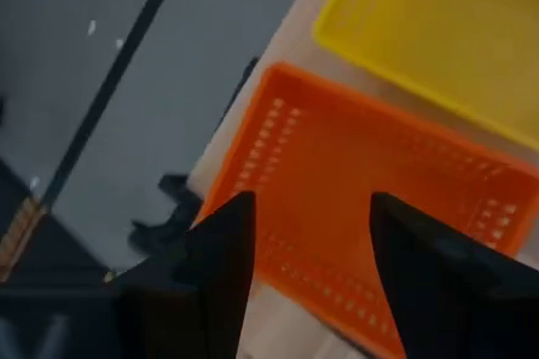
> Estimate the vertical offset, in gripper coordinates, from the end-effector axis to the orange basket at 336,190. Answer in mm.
65 down
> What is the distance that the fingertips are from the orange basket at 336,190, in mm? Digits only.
160
